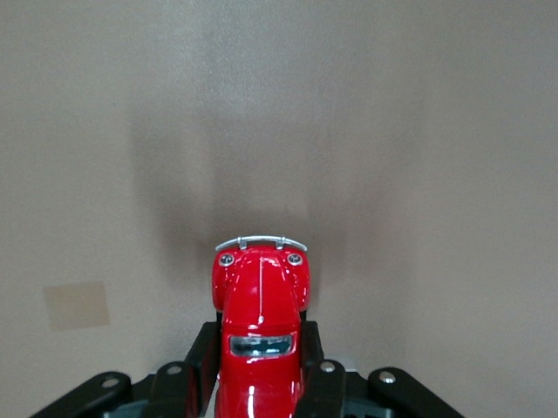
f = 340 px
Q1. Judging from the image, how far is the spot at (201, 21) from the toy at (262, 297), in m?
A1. roughly 0.127 m

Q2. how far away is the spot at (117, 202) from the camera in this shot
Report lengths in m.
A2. Approximately 0.162 m.

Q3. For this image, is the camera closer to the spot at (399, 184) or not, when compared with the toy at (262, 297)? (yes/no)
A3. no

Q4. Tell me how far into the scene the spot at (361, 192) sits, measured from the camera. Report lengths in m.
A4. I'd estimate 0.167 m.

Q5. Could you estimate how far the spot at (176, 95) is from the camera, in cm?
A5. It's 15.9 cm away.

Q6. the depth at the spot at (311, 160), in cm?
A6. About 16.4 cm from the camera.

